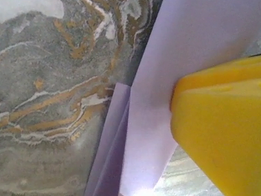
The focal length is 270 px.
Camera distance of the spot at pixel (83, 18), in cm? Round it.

8cm

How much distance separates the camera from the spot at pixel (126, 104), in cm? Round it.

9cm

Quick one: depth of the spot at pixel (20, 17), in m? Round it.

0.07m

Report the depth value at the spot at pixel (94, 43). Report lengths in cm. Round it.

8cm

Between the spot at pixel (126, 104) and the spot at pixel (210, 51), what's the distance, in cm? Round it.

5cm

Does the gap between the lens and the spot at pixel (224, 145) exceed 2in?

yes

